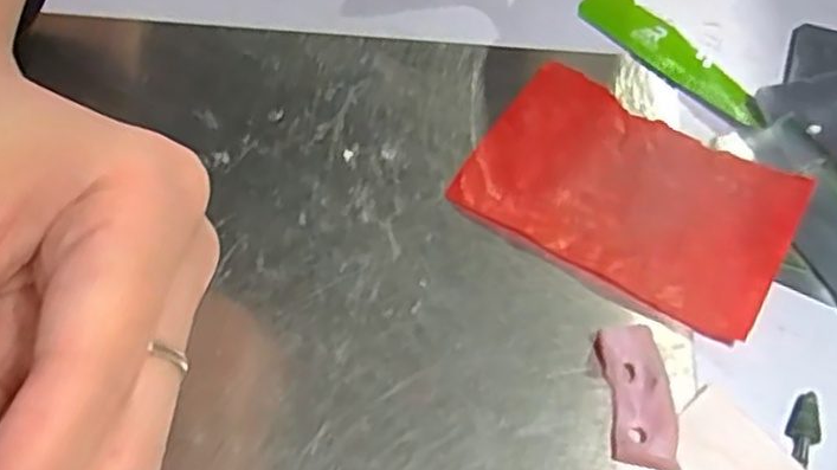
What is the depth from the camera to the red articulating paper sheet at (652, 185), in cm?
22.0
